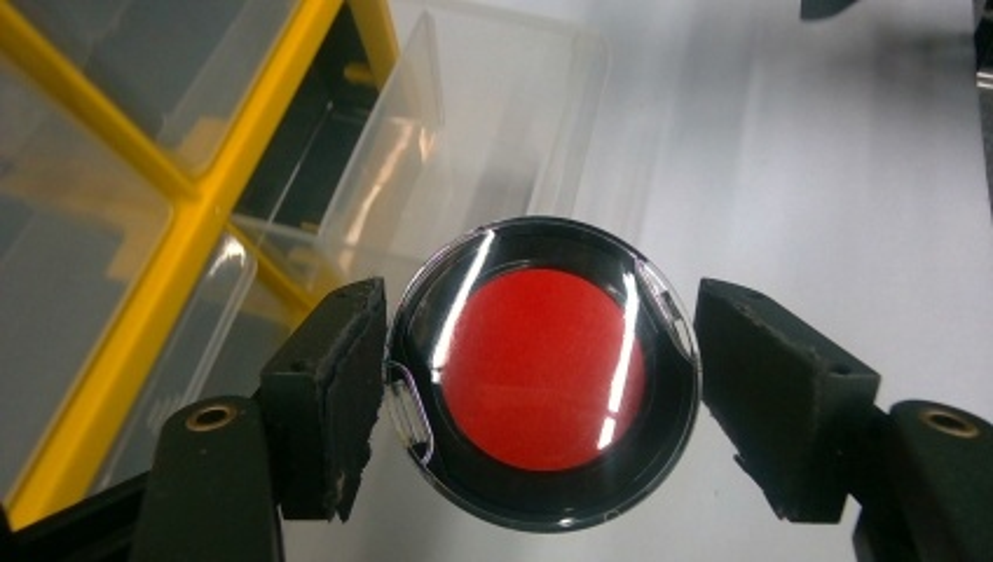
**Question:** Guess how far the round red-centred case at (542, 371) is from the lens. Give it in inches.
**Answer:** Looks like 3.5 inches.

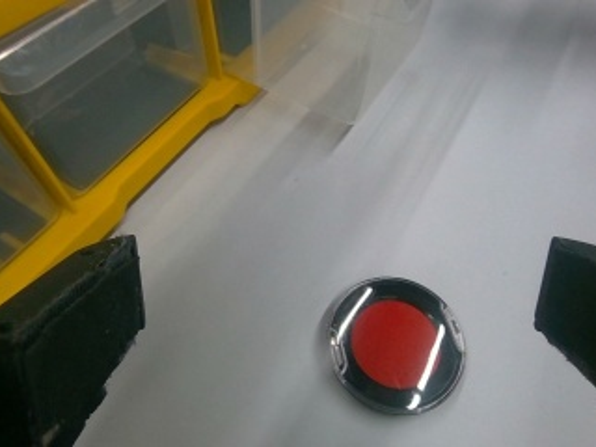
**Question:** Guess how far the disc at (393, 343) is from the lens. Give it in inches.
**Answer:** Looks like 7.2 inches.

